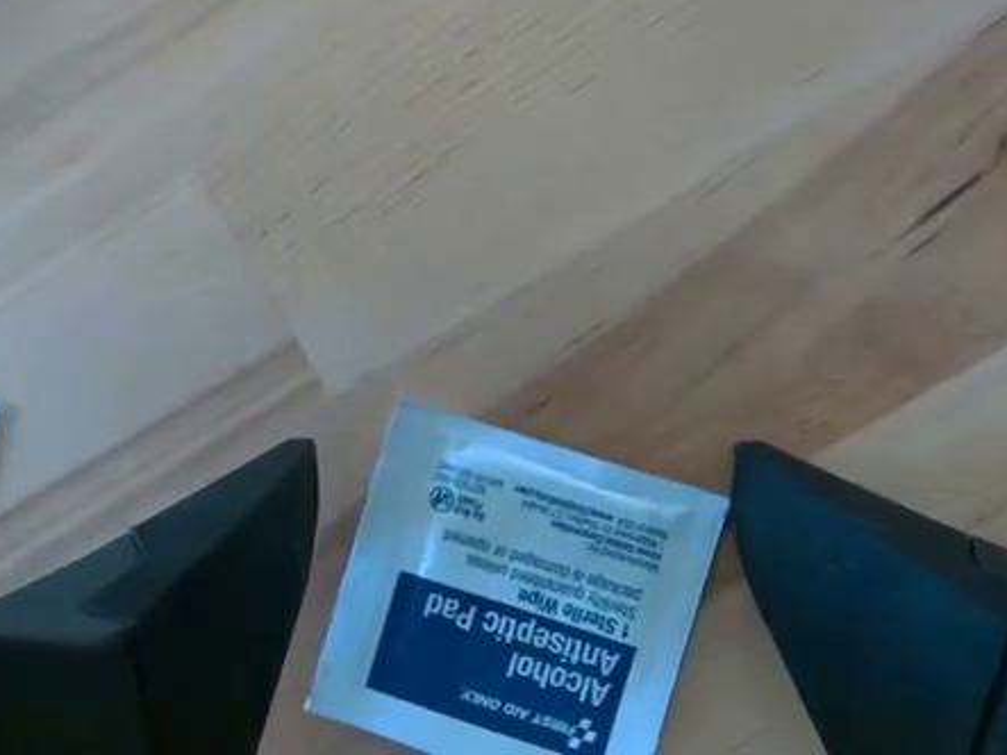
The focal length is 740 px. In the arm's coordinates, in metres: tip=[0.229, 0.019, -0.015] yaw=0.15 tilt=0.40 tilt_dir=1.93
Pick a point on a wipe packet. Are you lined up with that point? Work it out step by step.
Wipe packet: at (510, 585)
Going straight down, the gripper lands at: (536, 480)
Offset right in the image ≈ -0.004 m
Offset up in the image ≈ -0.012 m
Image right, in the arm's axes = (cos(yaw), sin(yaw)) = (cos(0.15), sin(0.15)) = (0.989, 0.149)
Image up, in the arm's axes = (-sin(yaw), cos(yaw)) = (-0.149, 0.989)
Move = offset right × image right + offset up × image up = -0.004 × (0.989, 0.149) + (-0.012) × (-0.149, 0.989) = (-0.002, -0.012) m
Target = tip + move = (0.229, 0.019) + (-0.002, -0.012) = (0.227, 0.007) m
Length of the move = √((-0.002)² + (-0.012)²) = 0.012 m
Lined up (within 0.02 m)? 0.012 < 0.02, so yes
